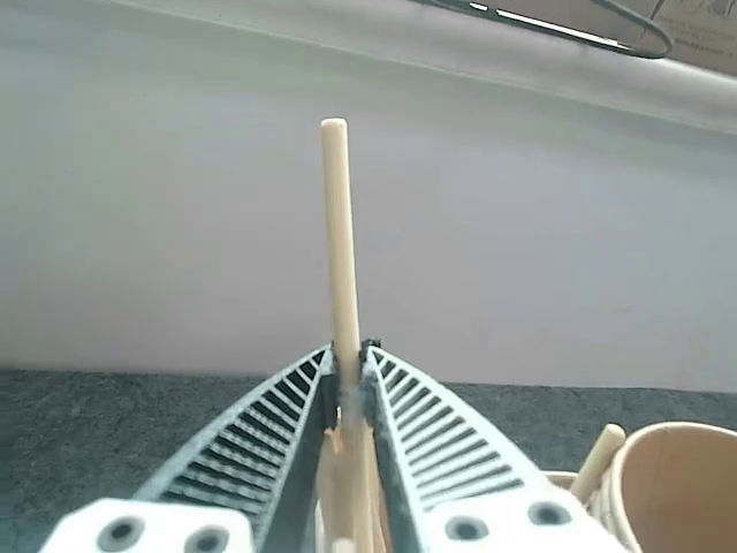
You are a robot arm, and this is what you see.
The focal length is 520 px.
deeper of the spot at (690, 35) and the spot at (515, 493) = spot at (690, 35)
deeper of the spot at (636, 48) and the spot at (521, 311) = spot at (521, 311)
deeper of the spot at (266, 129) and the spot at (548, 326) = spot at (548, 326)
the spot at (198, 392) camera distance (inches) = 14.5
